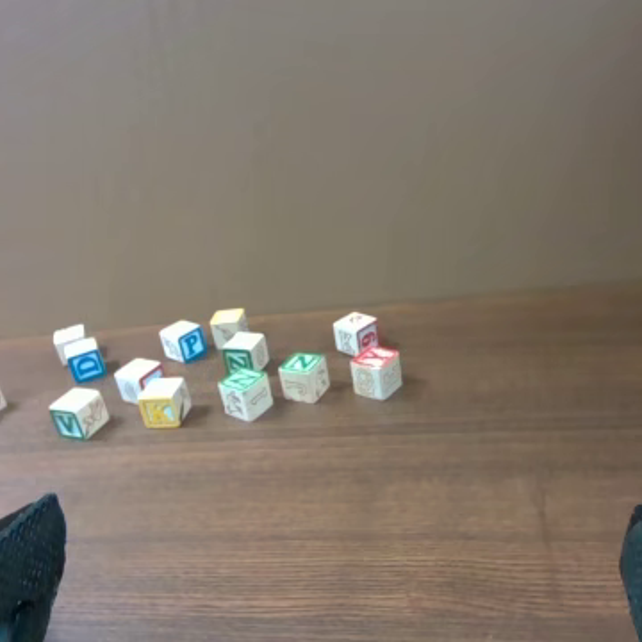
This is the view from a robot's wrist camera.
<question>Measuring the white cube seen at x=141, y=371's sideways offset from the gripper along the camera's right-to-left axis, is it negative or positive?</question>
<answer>Positive.</answer>
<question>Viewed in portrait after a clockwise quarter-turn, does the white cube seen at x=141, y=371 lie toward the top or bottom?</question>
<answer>Top.</answer>
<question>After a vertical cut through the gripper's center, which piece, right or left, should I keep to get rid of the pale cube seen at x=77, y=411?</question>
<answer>Right.</answer>
